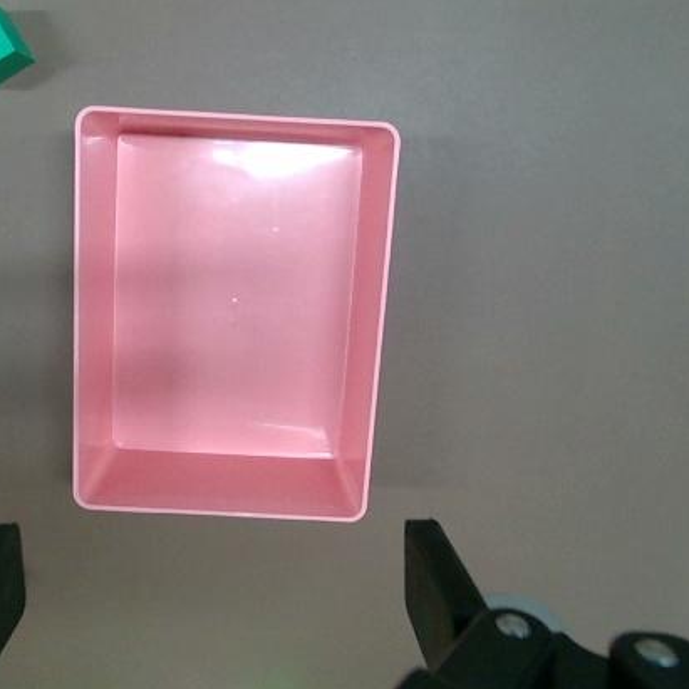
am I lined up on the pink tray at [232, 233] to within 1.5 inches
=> nope
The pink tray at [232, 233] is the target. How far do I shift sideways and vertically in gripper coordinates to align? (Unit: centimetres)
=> left: 0.8 / up: 6.4
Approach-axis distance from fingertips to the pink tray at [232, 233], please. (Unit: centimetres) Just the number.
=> 44.4
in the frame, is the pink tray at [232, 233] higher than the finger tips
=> yep
